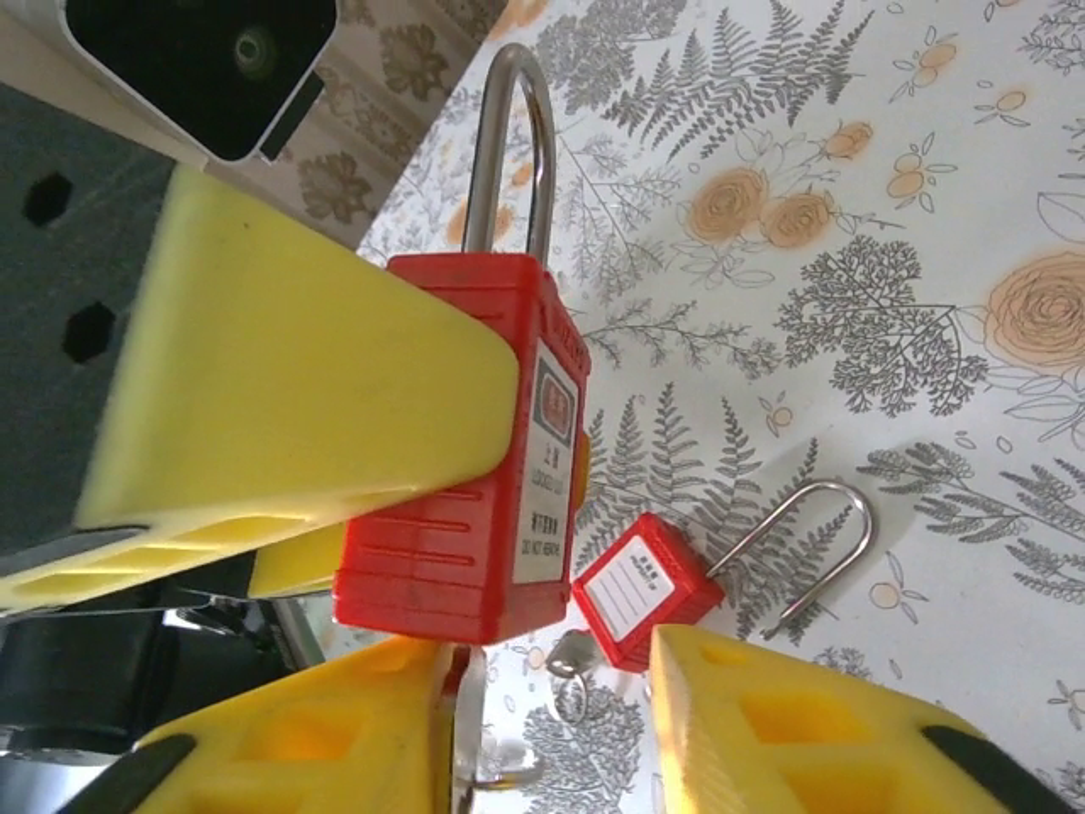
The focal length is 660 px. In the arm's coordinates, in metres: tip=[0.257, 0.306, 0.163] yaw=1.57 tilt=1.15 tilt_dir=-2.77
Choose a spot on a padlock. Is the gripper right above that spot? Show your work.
Padlock: pixel (465, 563)
Spot straight below the gripper: (555, 658)
Offset right in the image ≈ 0.011 m (as if seen from straight overhead; perspective puts the point's pixel left of the landing spot)
Offset up in the image ≈ 0.004 m
Image right, in the arm's axes = (cos(yaw), sin(yaw)) = (cos(1.57), sin(1.57)) = (0.001, 1.000)
Image up, in the arm's axes = (-sin(yaw), cos(yaw)) = (-1.000, 0.001)
Move = offset right · image right + offset up · image up = 0.011 · (0.001, 1.000) + 0.004 · (-1.000, 0.001) = (-0.004, 0.011) m
New position = tip + move = (0.257, 0.306) + (-0.004, 0.011) = (0.253, 0.317) m
Distance to move = √((-0.004)² + 0.011²) = 0.012 m
Lined up (within 0.02 m)? 0.012 < 0.02, so yes
